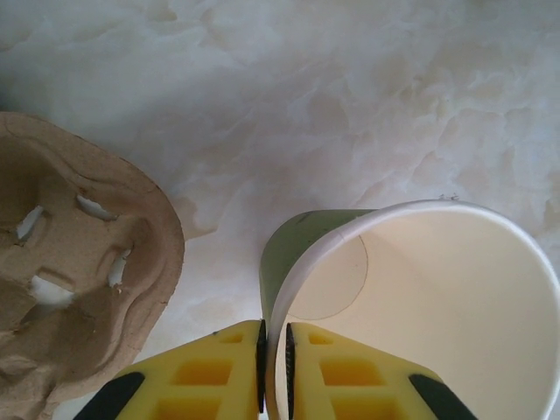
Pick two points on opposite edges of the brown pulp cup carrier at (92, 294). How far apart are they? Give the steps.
Actual size ~ 10.0 cm
Edges: (92, 144), (92, 390)
Apparent size = 390 - 144 = 246 px
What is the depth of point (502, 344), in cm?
11.1
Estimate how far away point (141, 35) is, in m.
0.17
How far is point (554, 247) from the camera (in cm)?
22.3
